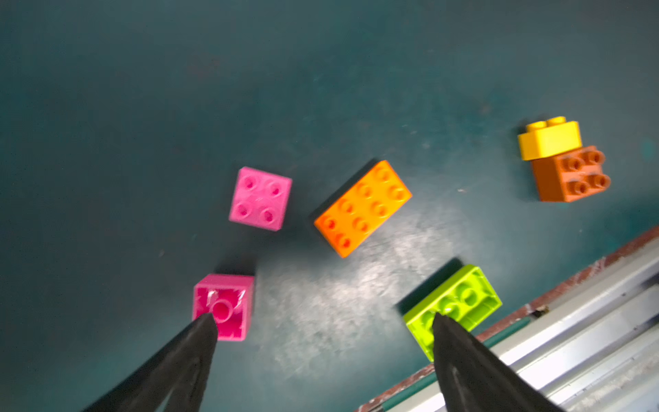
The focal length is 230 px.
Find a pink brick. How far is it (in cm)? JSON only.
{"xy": [262, 192], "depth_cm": 14.4}
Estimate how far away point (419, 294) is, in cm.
17.1
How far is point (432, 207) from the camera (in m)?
0.171
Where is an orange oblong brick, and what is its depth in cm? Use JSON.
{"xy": [358, 213], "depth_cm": 15.7}
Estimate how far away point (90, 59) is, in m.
0.151
